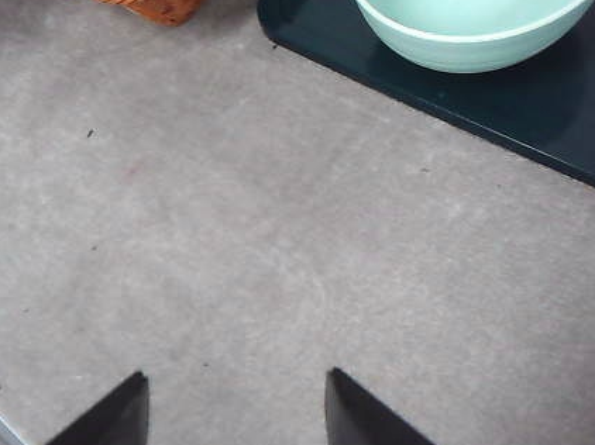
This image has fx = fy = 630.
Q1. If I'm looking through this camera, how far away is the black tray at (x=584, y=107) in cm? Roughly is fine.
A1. 30 cm.

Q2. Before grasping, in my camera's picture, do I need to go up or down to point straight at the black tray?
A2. Up.

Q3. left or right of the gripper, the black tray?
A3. Right.

